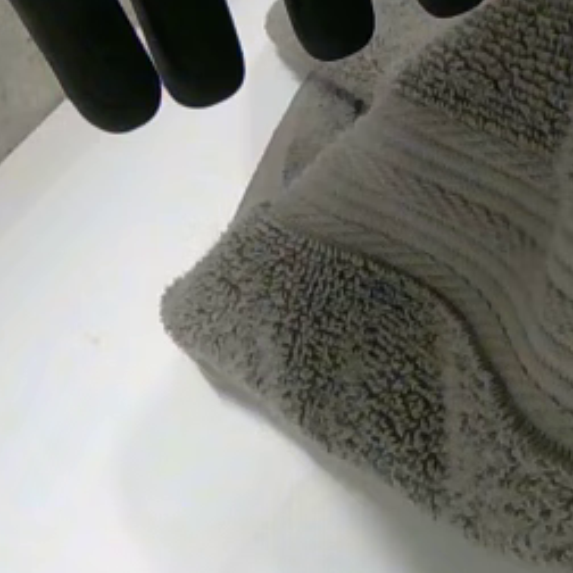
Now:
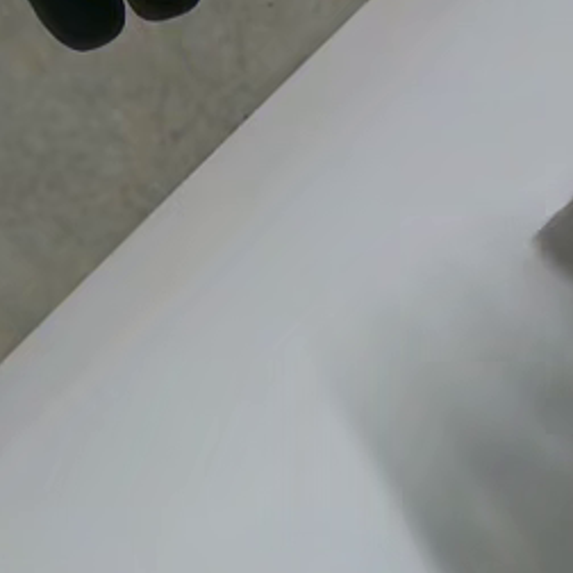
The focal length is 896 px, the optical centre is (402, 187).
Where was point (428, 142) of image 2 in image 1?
[148, 174]
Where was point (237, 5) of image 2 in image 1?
out of view
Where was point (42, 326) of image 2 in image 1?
out of view
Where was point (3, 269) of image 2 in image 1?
out of view
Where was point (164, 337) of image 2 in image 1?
out of view
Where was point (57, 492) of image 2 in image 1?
out of view
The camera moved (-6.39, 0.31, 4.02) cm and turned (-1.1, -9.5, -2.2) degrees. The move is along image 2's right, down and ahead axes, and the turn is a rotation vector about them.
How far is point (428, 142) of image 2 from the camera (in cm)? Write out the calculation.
In image 1: (148, 174)
Lens distortion: small
With the camera's turn undone = (148, 174) rotated by (1.1, 9.5, 2.2) degrees = (304, 151)
Shift in x = 304 − 428 = -124 px
Pixels from centre = 304 − 402 = -98 px
Depth = (focal length × move right − pixels from centre × move ahead) ÷ shift = (896 × (-6.39) − (-98) × 4.02) ÷ (-124) = (-5725.44 − (-393.96)) ÷ (-124) = -5331.48 ÷ (-124) = 43.0 cm
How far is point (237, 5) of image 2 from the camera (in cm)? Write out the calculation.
In image 1: out of view, so can't triangulate
Estimated depth ≈ 66.3 cm
